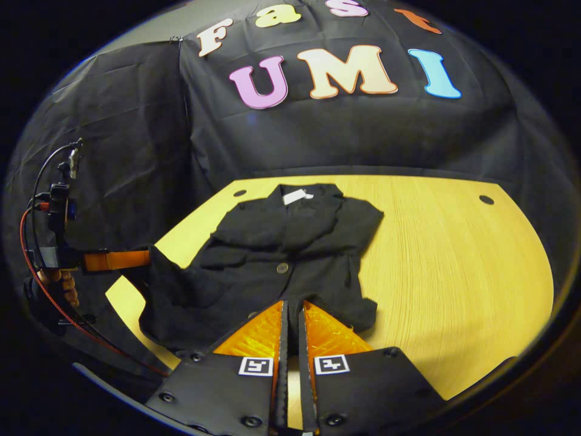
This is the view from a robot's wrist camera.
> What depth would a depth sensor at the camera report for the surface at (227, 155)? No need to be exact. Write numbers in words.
One hundred seven centimetres
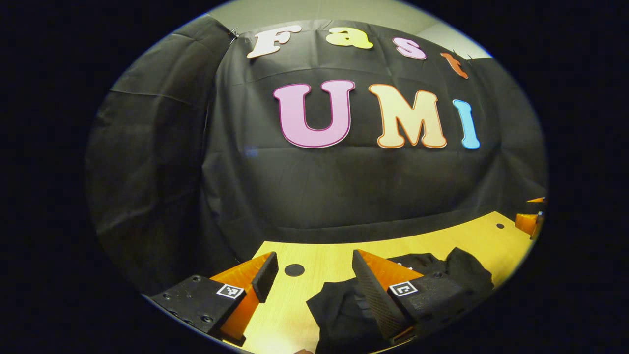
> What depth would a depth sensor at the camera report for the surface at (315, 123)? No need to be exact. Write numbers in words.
Fifty-two centimetres
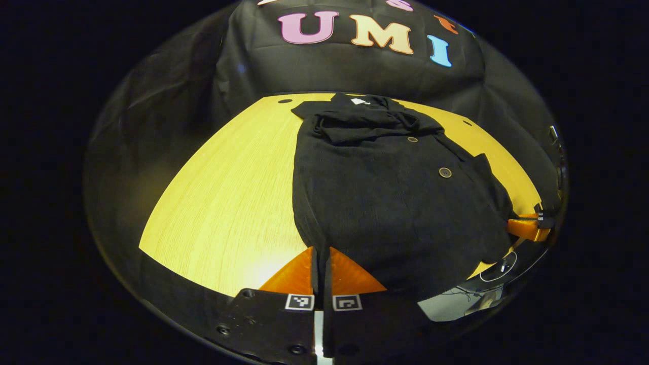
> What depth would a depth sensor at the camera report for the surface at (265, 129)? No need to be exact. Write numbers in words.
Thirty-one centimetres
